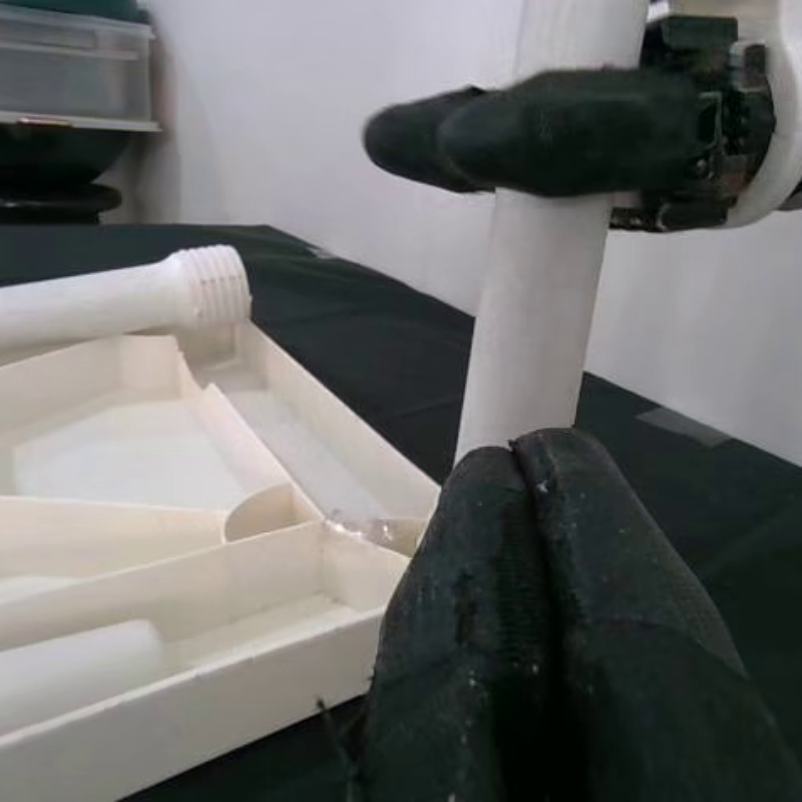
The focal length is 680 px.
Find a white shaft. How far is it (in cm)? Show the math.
Location: (196, 288)
Opposite edges: (83, 276), (91, 338)
Apparent span = sqrt((91 - 83)^2 + (338 - 276)^2) = 63 px
Real span: about 3.7 cm
Distance from the camera = focal length * real span / apparent span = 680 * 3.7 / 63 = 39.9 cm
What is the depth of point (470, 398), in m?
0.222
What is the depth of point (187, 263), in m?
0.414
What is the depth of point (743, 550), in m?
0.352
